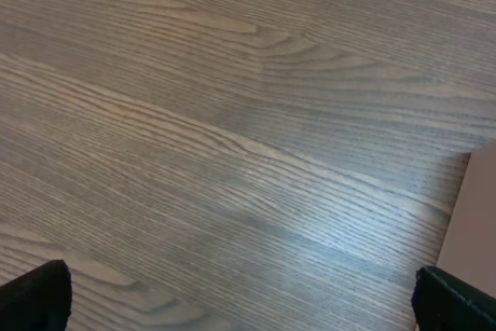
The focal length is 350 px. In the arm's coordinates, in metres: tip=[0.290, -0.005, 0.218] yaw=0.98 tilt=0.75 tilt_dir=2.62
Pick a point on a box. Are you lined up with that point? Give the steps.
Box: pixel (480, 256)
Spot straight below the gripper: (259, 266)
Offset right in the image ~ 0.153 m
Offset up in the image ~ 0.009 m
Image right, in the arm's axes = (cos(yaw), sin(yaw)) = (cos(0.98), sin(0.98)) = (0.557, 0.830)
Image up, in the arm's axes = (-sin(yaw), cos(yaw)) = (-0.830, 0.557)
Move = offset right * image right + offset up * image up = 0.153 * (0.557, 0.830) + 0.009 * (-0.830, 0.557) = (0.078, 0.132) m
New position = tip + move = (0.290, -0.005) + (0.078, 0.132) = (0.368, 0.127) m
Distance to move = sqrt(0.078**2 + 0.132**2) = 0.153 m
Lined up (within 0.02 m)? 0.153 >= 0.02, so no
